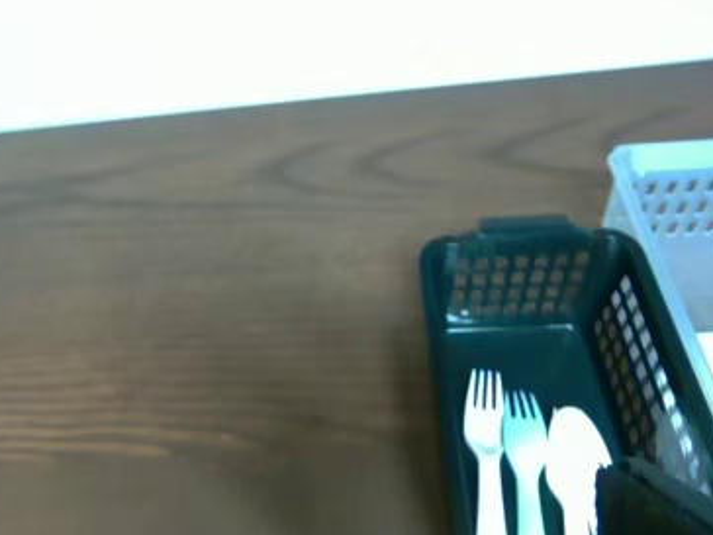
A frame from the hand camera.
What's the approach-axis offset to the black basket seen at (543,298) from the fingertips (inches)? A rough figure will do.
12 inches
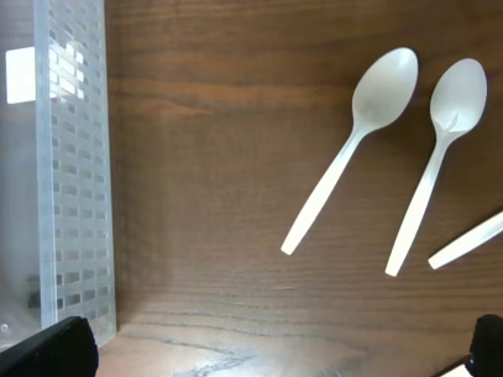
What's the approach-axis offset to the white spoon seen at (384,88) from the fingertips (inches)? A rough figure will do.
9 inches
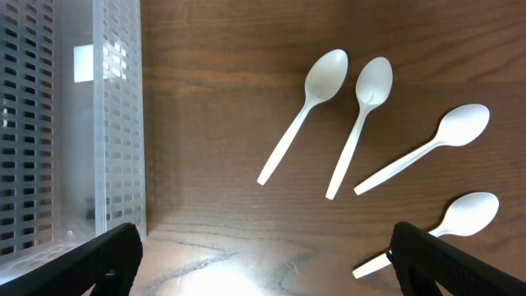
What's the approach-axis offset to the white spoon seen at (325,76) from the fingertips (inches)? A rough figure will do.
9 inches
